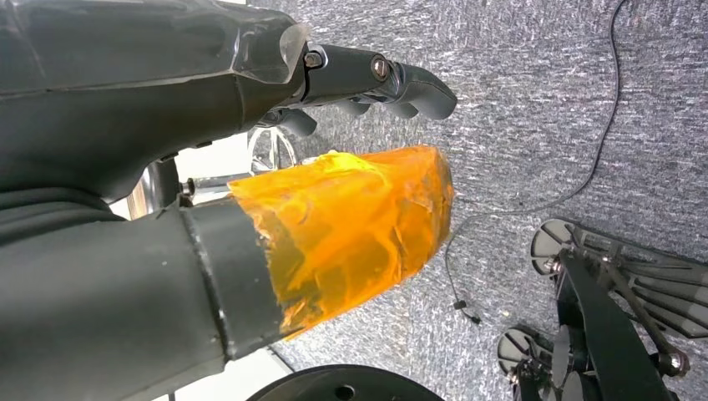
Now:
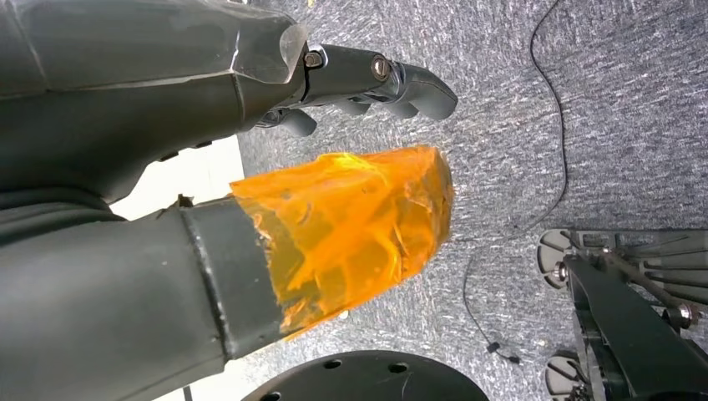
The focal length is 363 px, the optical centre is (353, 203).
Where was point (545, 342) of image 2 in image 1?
[509, 314]
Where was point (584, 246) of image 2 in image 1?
[584, 245]
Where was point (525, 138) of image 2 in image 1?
[566, 117]
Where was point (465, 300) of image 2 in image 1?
[446, 255]
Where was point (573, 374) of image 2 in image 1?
[525, 348]
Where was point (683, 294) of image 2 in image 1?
[658, 315]
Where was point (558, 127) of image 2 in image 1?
[607, 117]
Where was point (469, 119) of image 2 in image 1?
[512, 78]
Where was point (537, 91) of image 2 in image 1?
[600, 69]
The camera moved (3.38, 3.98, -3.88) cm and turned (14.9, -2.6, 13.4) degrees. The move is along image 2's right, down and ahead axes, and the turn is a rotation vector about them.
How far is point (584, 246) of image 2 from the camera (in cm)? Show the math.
In image 1: (584, 245)
Lens distortion: small
Corrected for the turn = (584, 245) rotated by (-14.9, 2.6, -13.4) degrees = (635, 285)
Parallax in x = 635 - 584 = 51 px
Pixels from centre = 635 - 353 = 282 px
Depth = (focal length · move right - pixels from centre · move ahead) / parallax = (363 · 3.38 - 282 · (-3.88)) / 51 = (1226.94 - (-1094.16)) / 51 = 2321.1 / 51 = 45.5 cm
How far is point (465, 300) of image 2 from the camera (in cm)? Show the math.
In image 1: (446, 255)
Lens distortion: small
Corrected for the turn = (446, 255) rotated by (-14.9, 2.6, -13.4) degrees = (493, 330)
Parallax in y = 330 - 300 = 30 px
Pixels from centre = 330 - 203 = 127 px
Depth = (focal length · move down - pixels from centre · move ahead) / parallax = (363 · 3.98 - 127 · (-3.88)) / 30 = (1444.74 - (-492.76)) / 30 = 1937.5 / 30 = 64.6 cm
